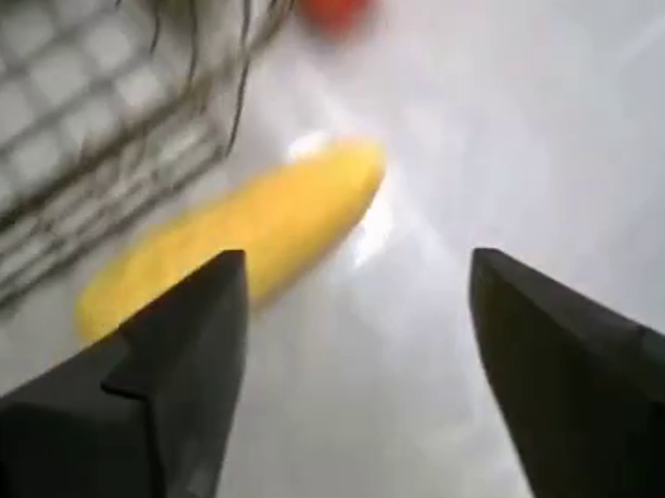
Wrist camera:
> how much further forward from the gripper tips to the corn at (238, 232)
9.4 cm
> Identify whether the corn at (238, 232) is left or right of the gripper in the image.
left
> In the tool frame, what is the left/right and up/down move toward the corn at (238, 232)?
3.4 cm left and 3.7 cm down
